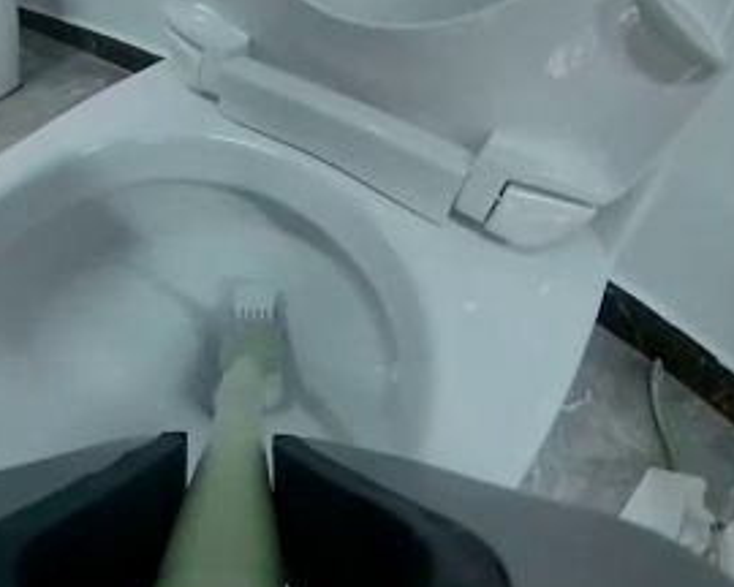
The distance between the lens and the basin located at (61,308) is 11 inches.
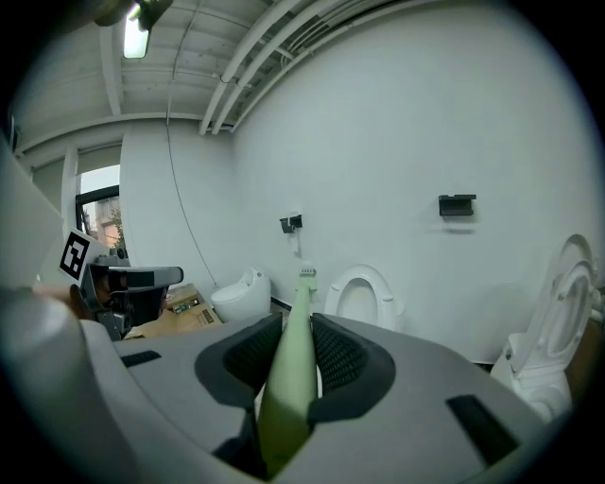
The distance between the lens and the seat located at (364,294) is 25 inches.
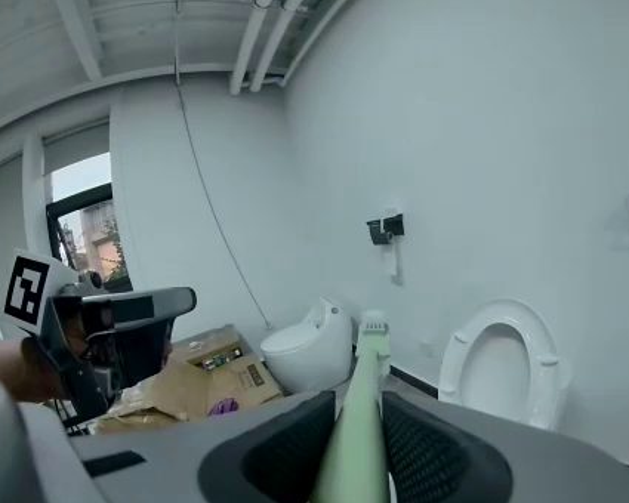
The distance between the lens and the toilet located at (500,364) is 17 inches.
